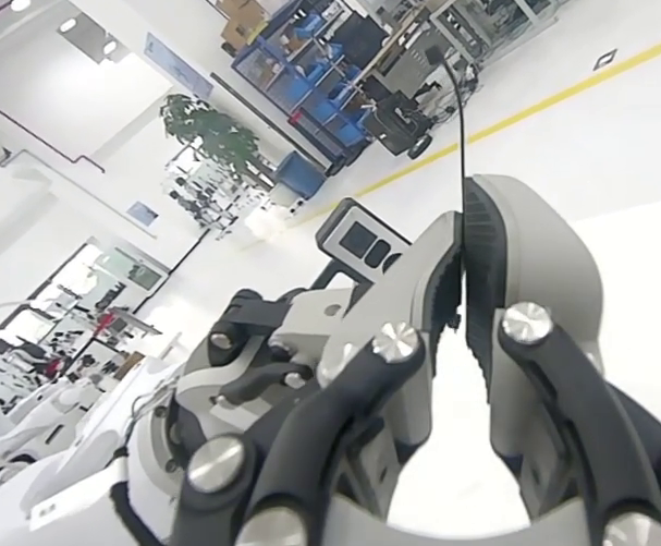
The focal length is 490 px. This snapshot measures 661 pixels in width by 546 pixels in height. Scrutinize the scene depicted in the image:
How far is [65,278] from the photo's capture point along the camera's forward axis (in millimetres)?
6827

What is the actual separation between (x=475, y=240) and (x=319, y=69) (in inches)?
204.48

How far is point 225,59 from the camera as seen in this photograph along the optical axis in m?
5.278

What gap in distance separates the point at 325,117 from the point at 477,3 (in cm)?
207.6

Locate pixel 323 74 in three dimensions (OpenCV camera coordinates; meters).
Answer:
(-0.039, -2.019, 4.863)

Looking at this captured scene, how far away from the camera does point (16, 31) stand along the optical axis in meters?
6.698

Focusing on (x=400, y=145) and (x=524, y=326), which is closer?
(x=524, y=326)

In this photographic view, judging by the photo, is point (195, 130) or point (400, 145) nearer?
point (400, 145)

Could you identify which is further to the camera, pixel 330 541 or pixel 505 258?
pixel 505 258

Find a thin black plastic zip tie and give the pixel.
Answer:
[462, 128]

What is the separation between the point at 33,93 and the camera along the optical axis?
268.39 inches

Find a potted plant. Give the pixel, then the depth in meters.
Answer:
(205, 128), 5.816 meters

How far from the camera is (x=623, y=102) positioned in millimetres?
1805

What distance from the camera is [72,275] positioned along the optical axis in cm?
684.2

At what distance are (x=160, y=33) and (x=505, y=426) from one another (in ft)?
18.717

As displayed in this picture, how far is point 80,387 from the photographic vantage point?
290.3cm

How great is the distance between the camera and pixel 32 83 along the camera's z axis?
6795 millimetres

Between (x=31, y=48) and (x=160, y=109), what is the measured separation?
1937 mm

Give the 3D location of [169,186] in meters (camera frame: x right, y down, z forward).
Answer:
(-1.893, -1.139, 6.709)
